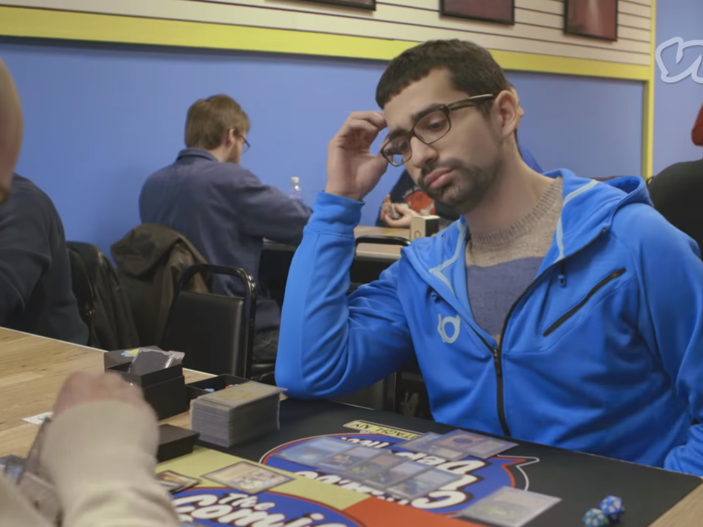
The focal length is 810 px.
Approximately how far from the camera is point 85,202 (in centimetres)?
360

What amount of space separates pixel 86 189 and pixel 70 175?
99mm

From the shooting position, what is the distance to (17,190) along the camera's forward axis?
2.39m

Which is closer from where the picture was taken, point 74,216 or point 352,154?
point 352,154

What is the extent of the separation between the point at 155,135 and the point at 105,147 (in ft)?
0.91

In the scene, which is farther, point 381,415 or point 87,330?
point 87,330

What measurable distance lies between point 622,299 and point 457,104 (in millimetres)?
482

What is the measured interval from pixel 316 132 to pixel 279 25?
646 millimetres

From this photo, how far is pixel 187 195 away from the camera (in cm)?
338

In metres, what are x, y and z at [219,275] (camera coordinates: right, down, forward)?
(-0.53, 0.05, 3.28)

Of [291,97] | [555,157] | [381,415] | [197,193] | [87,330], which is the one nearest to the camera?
[381,415]

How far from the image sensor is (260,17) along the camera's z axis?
13.6ft

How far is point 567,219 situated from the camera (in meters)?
1.49

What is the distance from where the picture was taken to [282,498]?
1.03 metres

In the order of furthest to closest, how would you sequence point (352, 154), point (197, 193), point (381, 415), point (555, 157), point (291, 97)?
1. point (555, 157)
2. point (291, 97)
3. point (197, 193)
4. point (352, 154)
5. point (381, 415)

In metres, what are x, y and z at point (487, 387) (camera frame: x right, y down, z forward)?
(0.25, 0.23, 1.51)

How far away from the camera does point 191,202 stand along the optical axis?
3.38 m

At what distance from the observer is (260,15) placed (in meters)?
4.15

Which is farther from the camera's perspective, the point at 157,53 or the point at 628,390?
the point at 157,53

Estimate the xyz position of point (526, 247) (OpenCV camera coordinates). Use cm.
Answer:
(34, -3, 156)

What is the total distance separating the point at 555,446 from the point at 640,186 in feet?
1.67

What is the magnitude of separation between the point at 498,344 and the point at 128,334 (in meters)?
1.82

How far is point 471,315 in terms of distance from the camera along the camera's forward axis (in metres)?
1.53
